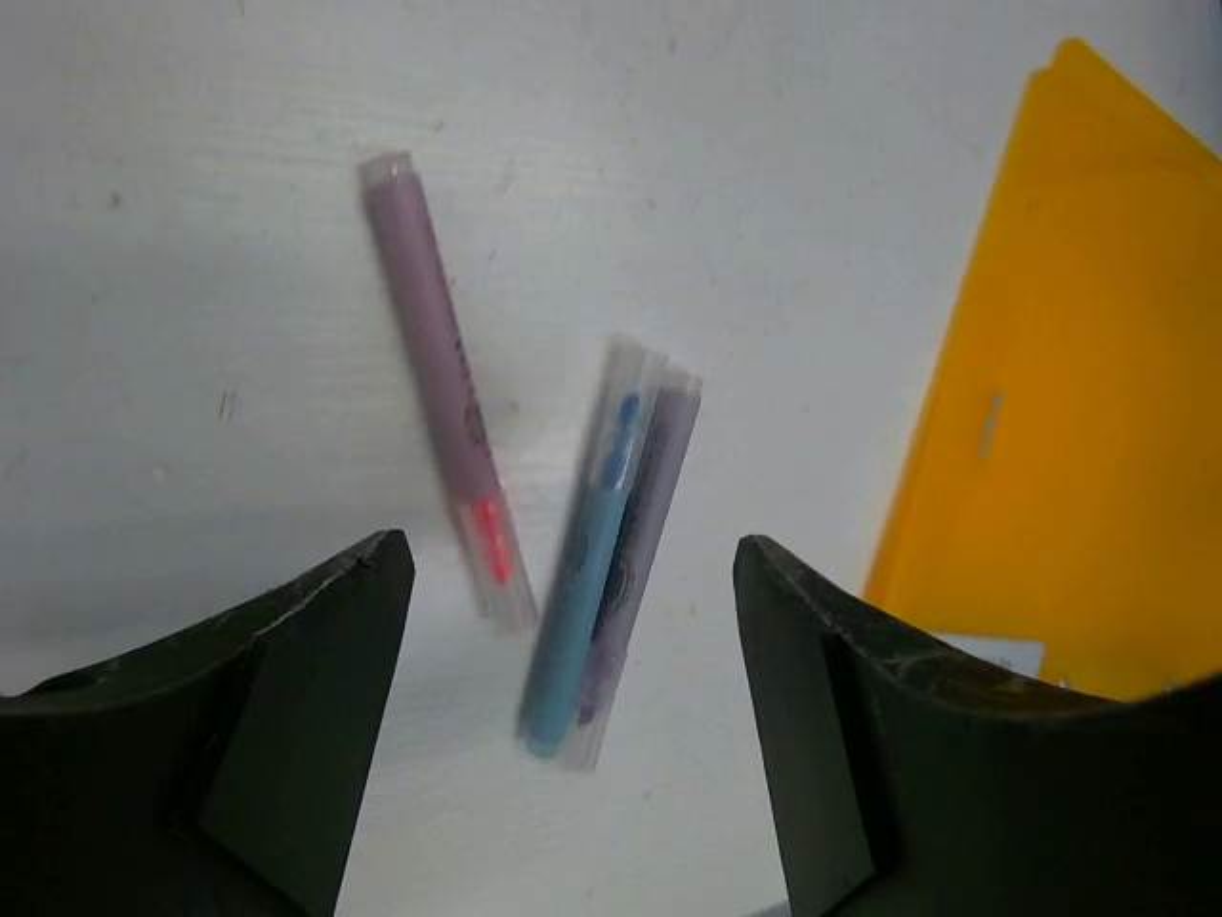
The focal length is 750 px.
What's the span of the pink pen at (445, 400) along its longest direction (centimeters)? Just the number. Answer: 12.5
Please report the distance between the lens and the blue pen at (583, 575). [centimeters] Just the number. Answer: 20.8
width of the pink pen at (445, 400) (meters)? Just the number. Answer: 0.014
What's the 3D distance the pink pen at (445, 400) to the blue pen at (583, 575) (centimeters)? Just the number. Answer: 6.4
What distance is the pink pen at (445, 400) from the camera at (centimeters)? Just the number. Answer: 17.8
